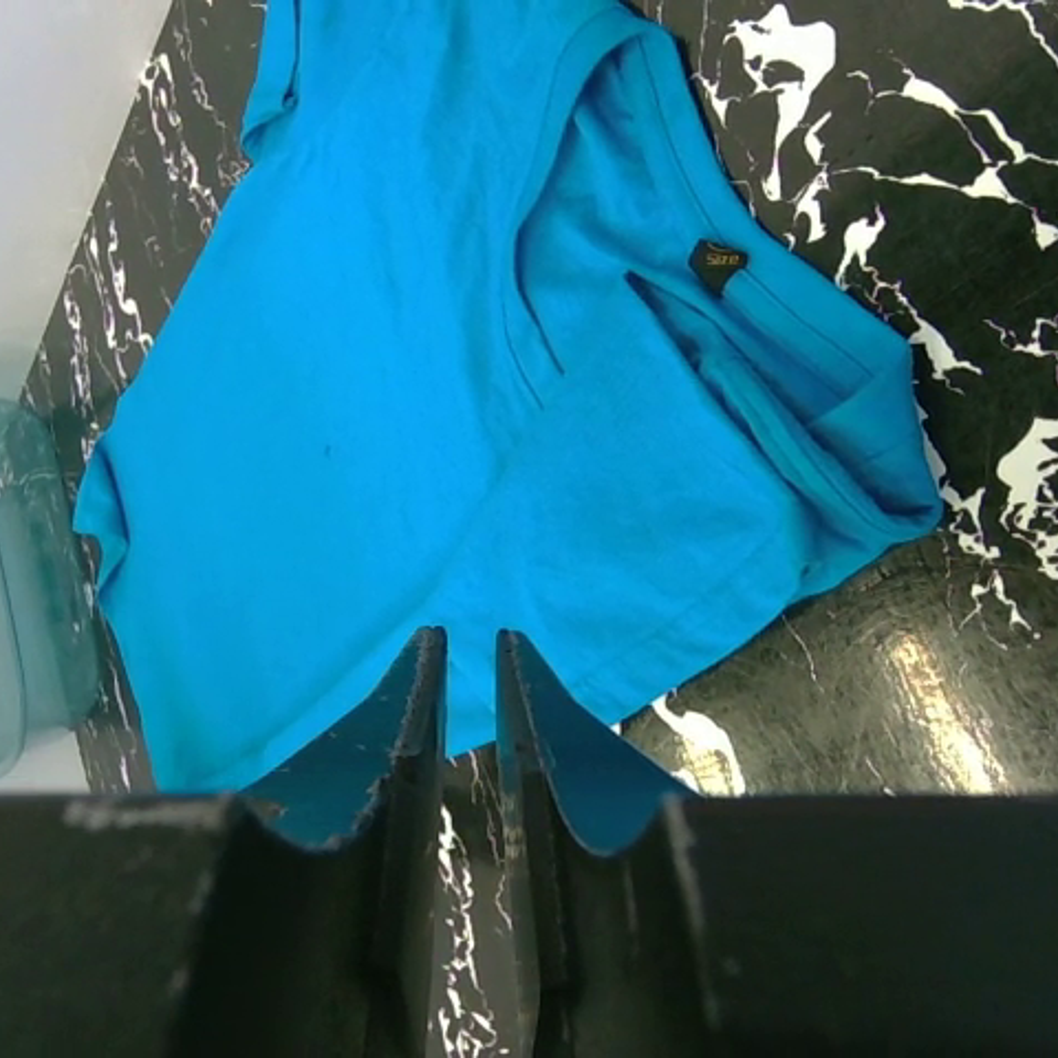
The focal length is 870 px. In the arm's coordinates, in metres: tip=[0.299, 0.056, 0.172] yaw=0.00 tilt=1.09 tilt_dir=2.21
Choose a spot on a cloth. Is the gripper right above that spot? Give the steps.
Cloth: pixel (448, 391)
Where the gripper would land: (877, 572)
Error right in the picture ≈ -0.185 m
Error up in the picture ≈ 0.065 m
Picture right, in the arm's axes = (cos(yaw), sin(yaw)) = (cos(0.00), sin(0.00)) = (1.000, 0.000)
Picture up, in the arm's axes = (-sin(yaw), cos(yaw)) = (0.000, 1.000)
Move = error right × picture right + error up × picture up = -0.185 × (1.000, 0.000) + 0.065 × (0.000, 1.000) = (-0.185, 0.065) m
New position = tip + move = (0.299, 0.056) + (-0.185, 0.065) = (0.114, 0.121) m
Distance to move = √((-0.185)² + 0.065²) = 0.196 m
Lined up (within 0.02 m)? 0.196 ≥ 0.02, so no
